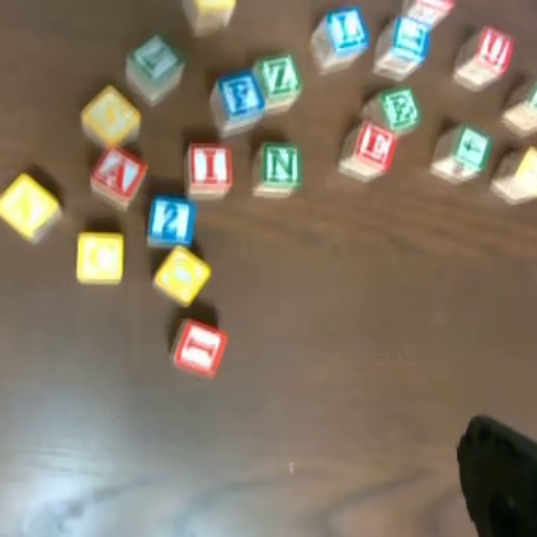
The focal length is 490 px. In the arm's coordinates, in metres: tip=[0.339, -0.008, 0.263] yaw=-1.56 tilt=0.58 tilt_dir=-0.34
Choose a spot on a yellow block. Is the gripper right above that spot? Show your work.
Yellow block: at (183, 273)
Where the gripper would land: (135, 347)
Offset right in the picture ~ 0.030 m
Offset up in the picture ~ 0.053 m
Picture right, in the arm's axes = (cos(yaw), sin(yaw)) = (cos(-1.56), sin(-1.56)) = (0.011, -1.000)
Picture up, in the arm's axes = (-sin(yaw), cos(yaw)) = (1.000, 0.011)
Move = offset right * picture right + offset up * picture up = 0.030 * (0.011, -1.000) + 0.053 * (1.000, 0.011) = (0.053, -0.029) m
New position = tip + move = (0.339, -0.008) + (0.053, -0.029) = (0.392, -0.037) m
Distance to move = sqrt(0.053**2 + (-0.029)**2) = 0.060 m
Lined up (within 0.02 m)? 0.060 >= 0.02, so no
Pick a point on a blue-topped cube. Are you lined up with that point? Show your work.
Blue-topped cube: at (174, 210)
Where the gripper would land: (135, 347)
Offset right in the picture ~ 0.023 m
Offset up in the picture ~ 0.096 m
Picture right, in the arm's axes = (cos(yaw), sin(yaw)) = (cos(-1.56), sin(-1.56)) = (0.011, -1.000)
Picture up, in the arm's axes = (-sin(yaw), cos(yaw)) = (1.000, 0.011)
Move = offset right * picture right + offset up * picture up = 0.023 * (0.011, -1.000) + 0.096 * (1.000, 0.011) = (0.096, -0.022) m
New position = tip + move = (0.339, -0.008) + (0.096, -0.022) = (0.435, -0.030) m
Distance to move = sqrt(0.096**2 + (-0.022)**2) = 0.098 m
Lined up (within 0.02 m)? 0.098 >= 0.02, so no
